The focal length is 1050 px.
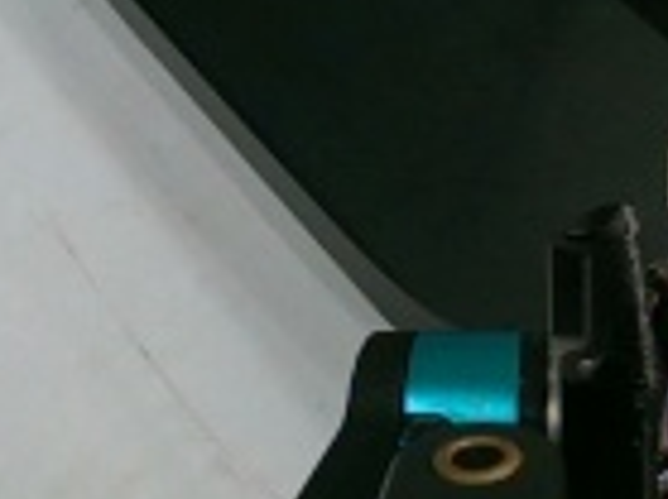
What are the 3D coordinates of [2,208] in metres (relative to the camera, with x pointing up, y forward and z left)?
(0.011, 0.322, 0.089)

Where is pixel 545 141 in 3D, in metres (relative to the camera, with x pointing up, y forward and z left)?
(0.033, 0.313, -0.065)

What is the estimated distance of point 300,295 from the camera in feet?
0.977

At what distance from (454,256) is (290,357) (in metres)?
0.053

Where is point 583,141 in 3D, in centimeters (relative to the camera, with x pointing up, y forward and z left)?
(3.3, 31.2, -7.7)

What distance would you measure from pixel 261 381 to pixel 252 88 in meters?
0.097

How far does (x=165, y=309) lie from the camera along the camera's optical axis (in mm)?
300

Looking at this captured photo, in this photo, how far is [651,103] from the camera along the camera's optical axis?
1.034 feet

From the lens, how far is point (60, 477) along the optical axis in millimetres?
280

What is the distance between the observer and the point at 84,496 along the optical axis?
276 millimetres

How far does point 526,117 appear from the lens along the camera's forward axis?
0.318 metres

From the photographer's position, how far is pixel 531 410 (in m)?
0.080

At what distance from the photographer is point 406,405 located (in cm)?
8.3

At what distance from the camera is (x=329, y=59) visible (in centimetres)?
33.7

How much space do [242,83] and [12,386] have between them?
0.110 metres
